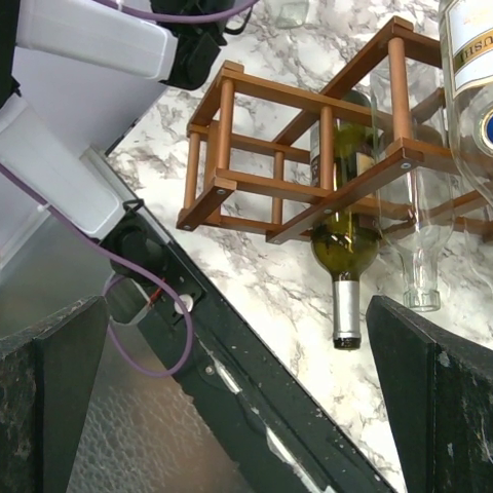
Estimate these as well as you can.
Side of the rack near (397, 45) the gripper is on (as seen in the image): left
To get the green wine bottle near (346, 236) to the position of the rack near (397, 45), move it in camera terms 20 millimetres to the right, 151 millimetres up and 108 millimetres back.
